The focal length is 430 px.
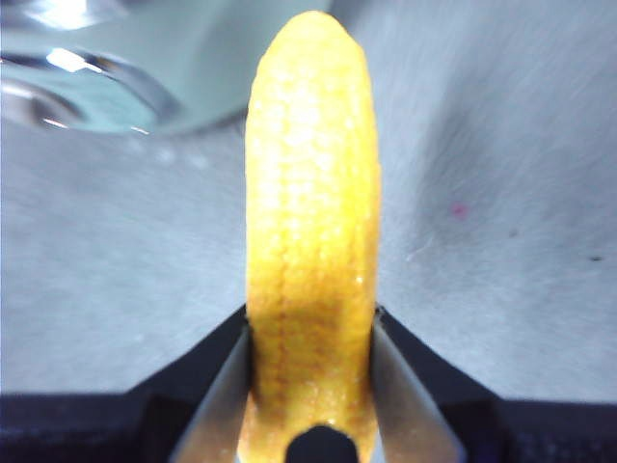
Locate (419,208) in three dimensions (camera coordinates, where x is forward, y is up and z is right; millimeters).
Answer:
(288, 14, 69)

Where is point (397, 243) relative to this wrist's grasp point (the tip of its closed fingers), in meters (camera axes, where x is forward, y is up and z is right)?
(0.153, 0.017, 0.054)

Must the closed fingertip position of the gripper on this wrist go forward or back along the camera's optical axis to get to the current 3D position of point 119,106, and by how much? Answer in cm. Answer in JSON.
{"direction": "forward", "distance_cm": 9.1}

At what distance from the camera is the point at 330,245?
0.339ft

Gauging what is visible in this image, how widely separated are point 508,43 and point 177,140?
0.236 m

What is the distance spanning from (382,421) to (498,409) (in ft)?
0.165

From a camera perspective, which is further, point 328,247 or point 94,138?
point 94,138

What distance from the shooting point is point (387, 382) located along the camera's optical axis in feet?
0.342

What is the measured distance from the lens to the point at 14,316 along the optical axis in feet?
0.994

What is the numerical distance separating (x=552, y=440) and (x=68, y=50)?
215 mm

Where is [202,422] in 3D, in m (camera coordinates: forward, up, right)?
(0.081, -0.036, -0.021)

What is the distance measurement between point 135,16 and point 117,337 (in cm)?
20.8

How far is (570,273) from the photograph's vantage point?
274 mm

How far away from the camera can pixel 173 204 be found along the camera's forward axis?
30.4 centimetres

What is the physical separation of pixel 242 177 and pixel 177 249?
67 millimetres

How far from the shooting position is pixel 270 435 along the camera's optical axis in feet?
0.366

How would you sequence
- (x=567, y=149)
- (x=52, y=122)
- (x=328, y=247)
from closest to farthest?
(x=328, y=247) → (x=52, y=122) → (x=567, y=149)

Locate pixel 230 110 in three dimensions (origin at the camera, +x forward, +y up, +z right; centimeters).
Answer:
(27.1, 7.5, -5.3)

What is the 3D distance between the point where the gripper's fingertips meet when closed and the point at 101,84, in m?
0.155

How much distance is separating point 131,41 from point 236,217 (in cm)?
13.5

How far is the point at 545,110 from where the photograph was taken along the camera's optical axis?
0.287 meters

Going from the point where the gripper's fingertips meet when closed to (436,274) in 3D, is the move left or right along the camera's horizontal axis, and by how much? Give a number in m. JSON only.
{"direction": "right", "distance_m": 0.078}

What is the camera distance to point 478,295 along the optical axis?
278mm

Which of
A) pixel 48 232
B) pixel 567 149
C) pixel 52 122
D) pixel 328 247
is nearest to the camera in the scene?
pixel 328 247

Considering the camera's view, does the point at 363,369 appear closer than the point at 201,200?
Yes

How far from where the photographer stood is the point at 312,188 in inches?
4.01

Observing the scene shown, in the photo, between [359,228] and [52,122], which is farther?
[52,122]
